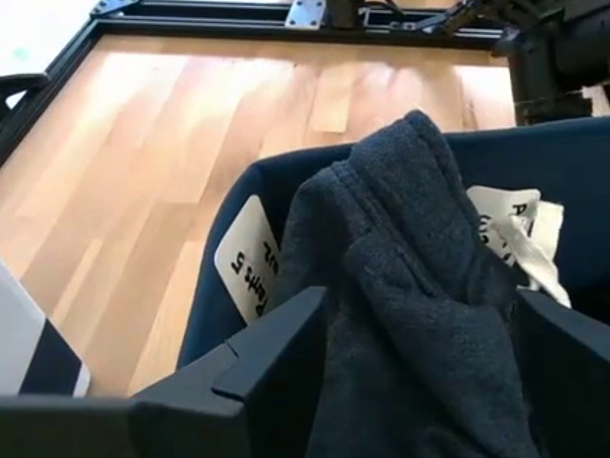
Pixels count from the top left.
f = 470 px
(1) Estimate how far from the lens the dark garment @ column 402, row 254 is. I need it in millimeters.
Solution: 152 millimetres
(2) Which one is closer to the lens, the surface at column 599, row 44 or the surface at column 3, row 207, in this image?
Solution: the surface at column 599, row 44
(3) Check whether the distance from the camera to the surface at column 525, row 429 is below 290 millimetres.
Solution: yes
